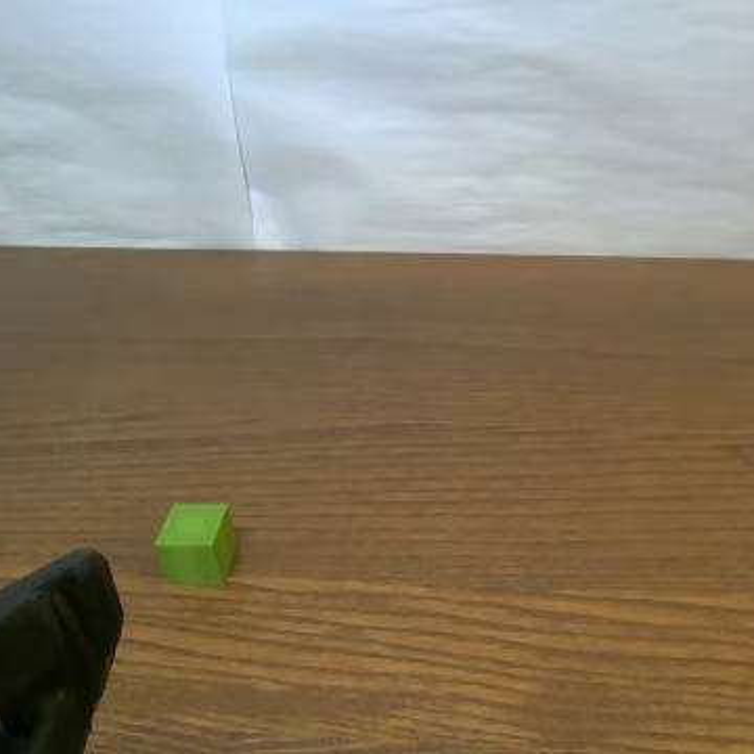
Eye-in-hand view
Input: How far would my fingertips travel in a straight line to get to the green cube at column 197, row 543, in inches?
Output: Approximately 9.5 in
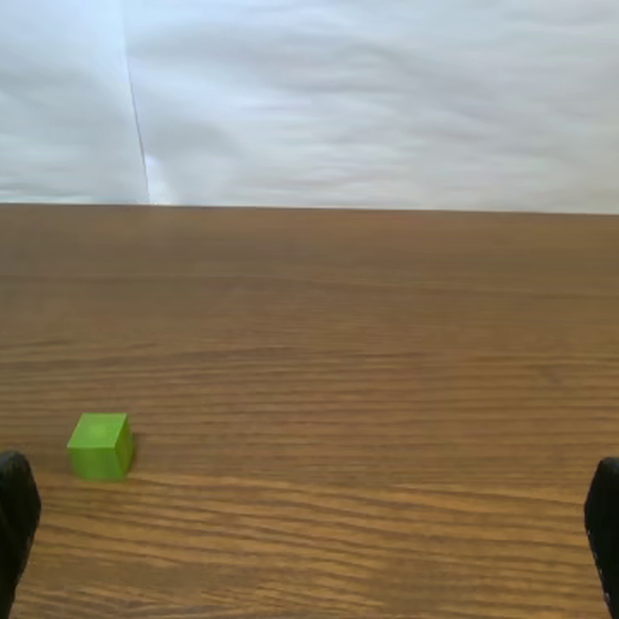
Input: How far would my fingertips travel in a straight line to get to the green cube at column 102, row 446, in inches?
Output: Approximately 9.4 in
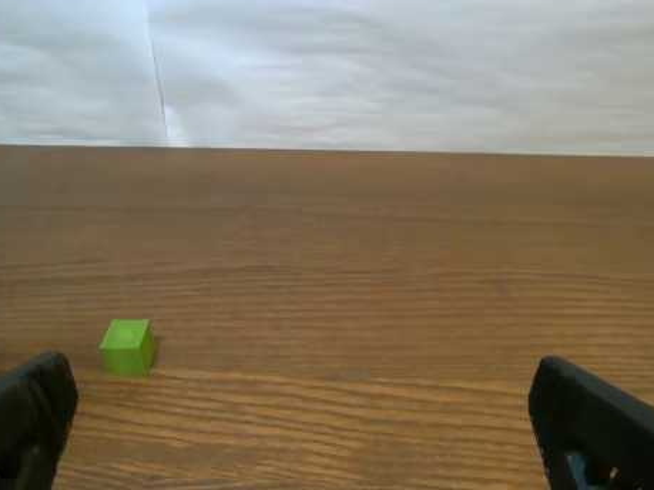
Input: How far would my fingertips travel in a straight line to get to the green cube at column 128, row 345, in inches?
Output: Approximately 9.4 in
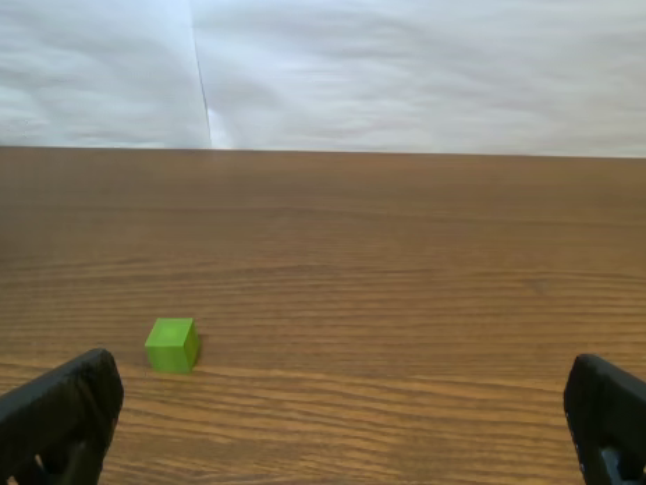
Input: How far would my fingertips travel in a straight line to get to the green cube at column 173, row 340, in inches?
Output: Approximately 9.5 in
